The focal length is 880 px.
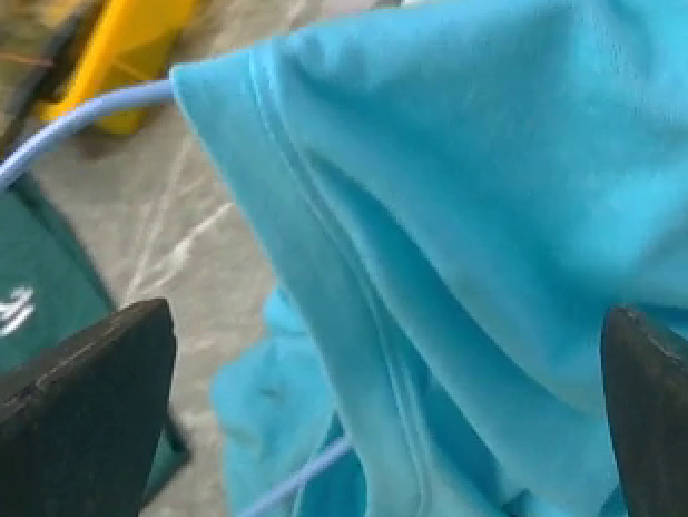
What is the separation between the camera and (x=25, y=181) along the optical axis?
0.613 m

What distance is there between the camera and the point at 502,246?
0.184 metres

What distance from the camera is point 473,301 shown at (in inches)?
7.30

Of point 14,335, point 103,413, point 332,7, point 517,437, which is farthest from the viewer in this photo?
point 14,335

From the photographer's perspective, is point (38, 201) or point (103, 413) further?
point (38, 201)

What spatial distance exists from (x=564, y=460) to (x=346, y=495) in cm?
15.4

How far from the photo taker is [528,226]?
0.185 metres

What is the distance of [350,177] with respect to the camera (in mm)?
168

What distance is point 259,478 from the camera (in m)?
0.422

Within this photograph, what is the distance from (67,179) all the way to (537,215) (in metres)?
0.474

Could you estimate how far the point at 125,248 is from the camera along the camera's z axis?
1.815 ft

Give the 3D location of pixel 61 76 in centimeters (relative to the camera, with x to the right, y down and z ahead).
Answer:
(-16.8, -10.8, 53.0)

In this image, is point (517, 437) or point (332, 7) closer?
point (517, 437)

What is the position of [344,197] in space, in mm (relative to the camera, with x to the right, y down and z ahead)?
(0, -12, 171)

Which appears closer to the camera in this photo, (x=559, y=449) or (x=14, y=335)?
(x=559, y=449)

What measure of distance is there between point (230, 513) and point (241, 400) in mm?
84

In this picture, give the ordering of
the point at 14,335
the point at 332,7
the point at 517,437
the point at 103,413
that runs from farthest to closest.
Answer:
the point at 14,335 > the point at 332,7 > the point at 517,437 > the point at 103,413

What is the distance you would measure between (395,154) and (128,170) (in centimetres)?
43.0

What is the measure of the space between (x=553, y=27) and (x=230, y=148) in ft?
0.213

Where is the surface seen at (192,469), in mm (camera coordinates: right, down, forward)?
(-81, 113, 484)

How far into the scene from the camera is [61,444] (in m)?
0.108

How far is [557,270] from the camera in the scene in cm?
19.2

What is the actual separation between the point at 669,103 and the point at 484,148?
3.7 cm
